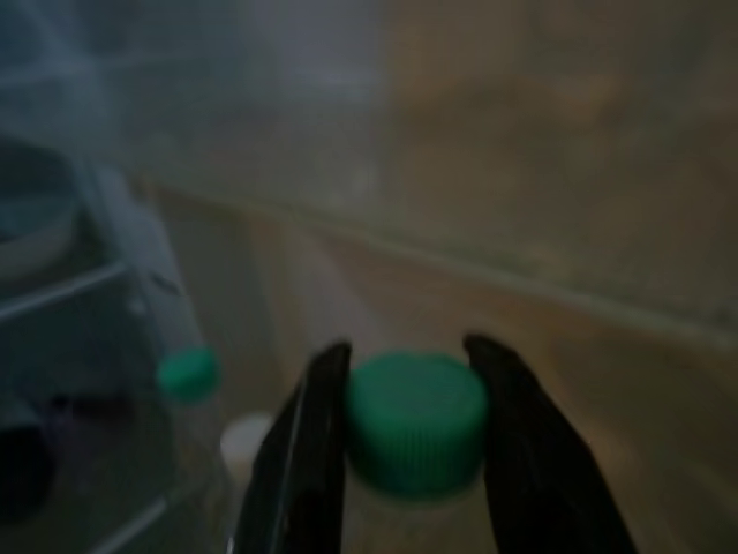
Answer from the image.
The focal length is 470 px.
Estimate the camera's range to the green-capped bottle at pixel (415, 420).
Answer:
7.9 centimetres
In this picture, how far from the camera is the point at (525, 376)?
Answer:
8.5 centimetres
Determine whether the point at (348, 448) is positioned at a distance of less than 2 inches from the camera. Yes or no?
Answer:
no
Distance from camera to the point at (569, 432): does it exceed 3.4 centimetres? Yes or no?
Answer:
yes
